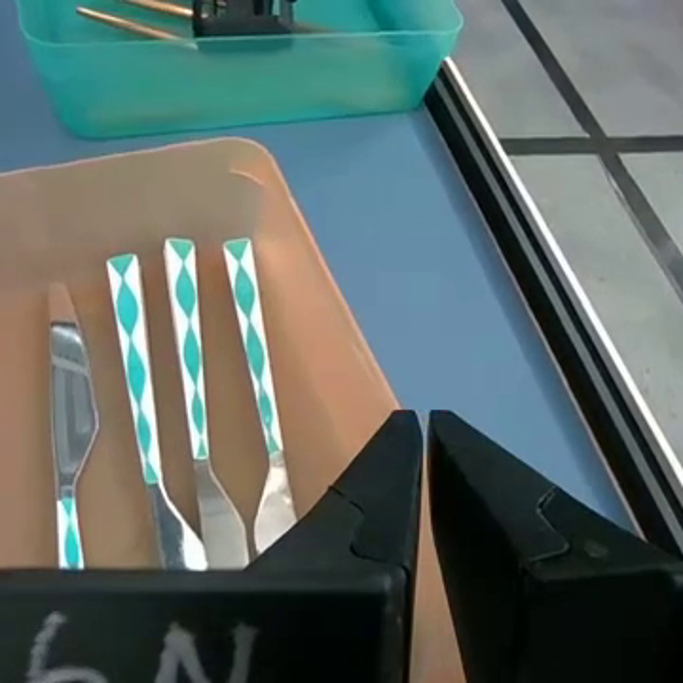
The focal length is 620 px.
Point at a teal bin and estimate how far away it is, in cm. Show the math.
Location: (133, 86)
Endpoints: (36, 69), (437, 69)
Size in pixels = 437 - 36 = 401 px
True size ≈ 23.2 cm
Depth = focal length × true size / size in pixels = 620 × 23.2 / 401 = 35.9 cm
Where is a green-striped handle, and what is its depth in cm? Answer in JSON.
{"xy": [238, 247], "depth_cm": 33.1}
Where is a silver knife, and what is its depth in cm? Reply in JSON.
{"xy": [73, 406], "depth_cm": 27.5}
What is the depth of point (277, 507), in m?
0.27
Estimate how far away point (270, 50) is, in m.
0.34
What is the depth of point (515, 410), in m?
0.32
